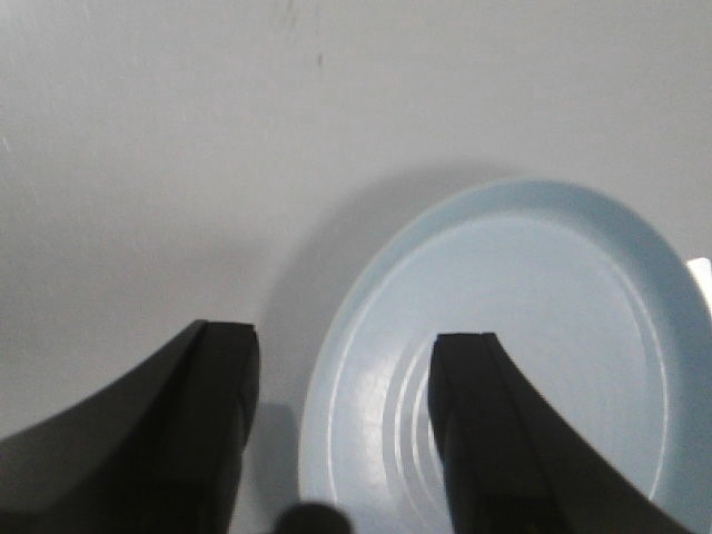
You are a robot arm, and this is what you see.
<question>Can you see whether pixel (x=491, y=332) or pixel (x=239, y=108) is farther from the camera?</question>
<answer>Pixel (x=491, y=332)</answer>
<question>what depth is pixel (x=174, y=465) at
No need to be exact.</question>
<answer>8 centimetres</answer>
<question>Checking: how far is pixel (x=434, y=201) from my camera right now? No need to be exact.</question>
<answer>20 centimetres</answer>
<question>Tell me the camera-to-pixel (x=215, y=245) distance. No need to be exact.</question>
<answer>18 centimetres</answer>
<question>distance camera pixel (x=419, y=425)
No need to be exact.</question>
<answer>20 centimetres</answer>
